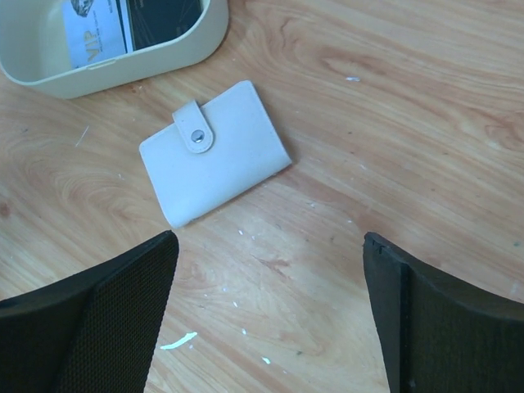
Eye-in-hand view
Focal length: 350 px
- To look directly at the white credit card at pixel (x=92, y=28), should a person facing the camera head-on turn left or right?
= right
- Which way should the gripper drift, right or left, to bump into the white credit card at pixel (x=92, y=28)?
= left
